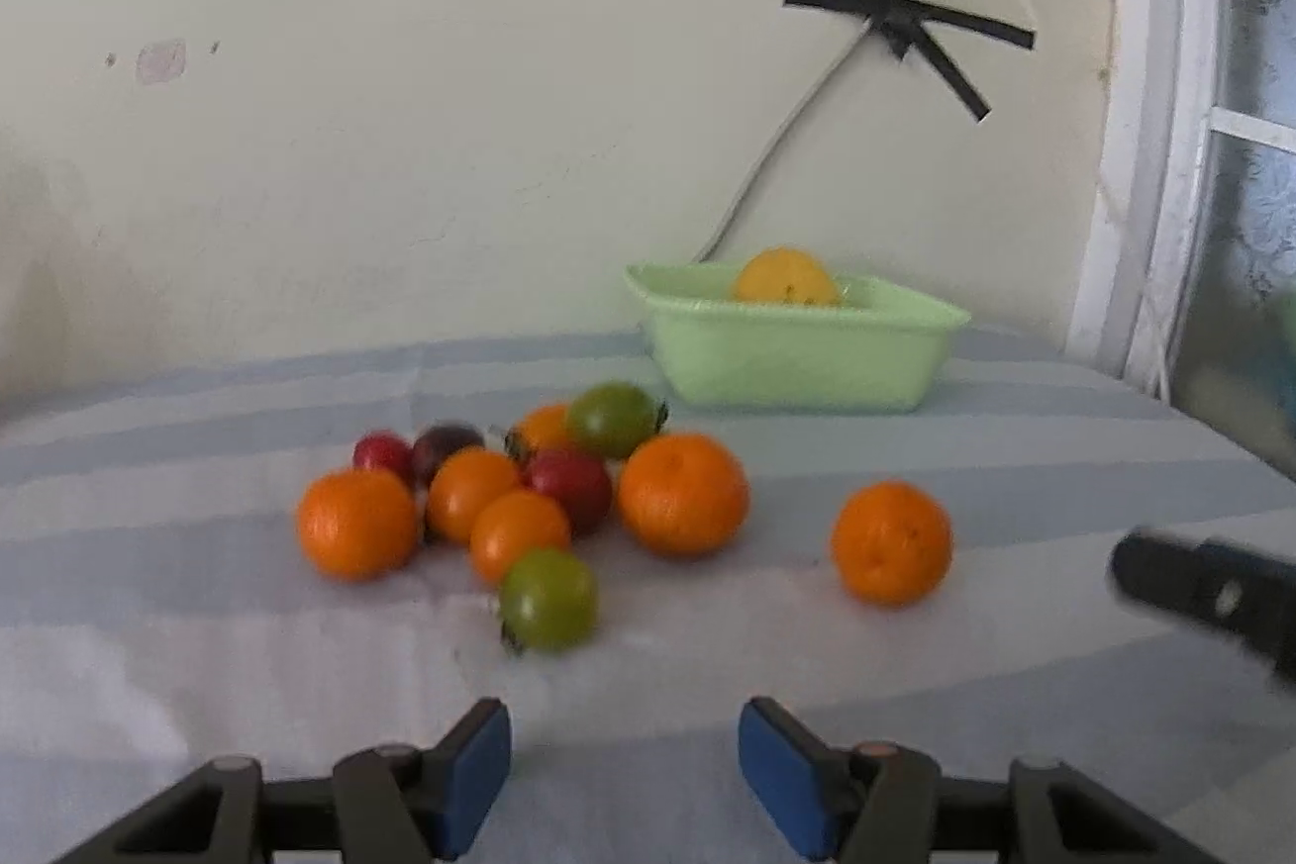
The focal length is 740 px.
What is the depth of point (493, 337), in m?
0.48
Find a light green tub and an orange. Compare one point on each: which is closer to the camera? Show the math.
Light green tub: at (867, 352), depth ≈ 33.6 cm
Orange: at (680, 486), depth ≈ 22.2 cm
Comparison: 22.2 < 33.6
Closer: orange
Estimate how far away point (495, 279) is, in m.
0.47
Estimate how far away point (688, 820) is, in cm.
15.4
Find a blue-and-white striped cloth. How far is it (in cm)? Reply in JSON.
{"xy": [92, 607], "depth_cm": 19.9}
